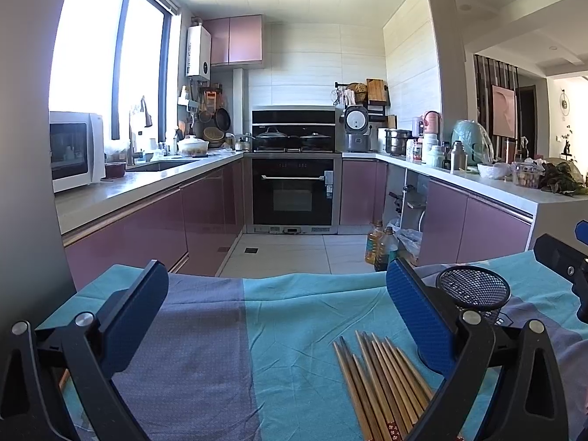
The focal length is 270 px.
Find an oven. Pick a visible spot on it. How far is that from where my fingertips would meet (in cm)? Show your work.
Where the fingertips would meet: at (274, 255), depth ≈ 13.1 cm
Oven: at (294, 191), depth ≈ 239.4 cm
Forward = object depth - fingertip depth = 239.4 - 13.1 = 226.3 cm
Right of the fingertips ≈ 16.8 cm
Down from the fingertips ≈ 2.5 cm
Distance = √(forward² + right² + down²) = √(226.3² + 16.8² + 2.5²) = 226.9 cm
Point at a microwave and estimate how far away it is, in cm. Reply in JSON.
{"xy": [76, 143], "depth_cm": 66.5}
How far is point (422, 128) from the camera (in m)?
1.745
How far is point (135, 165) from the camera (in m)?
1.377
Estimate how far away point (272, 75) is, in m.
2.727
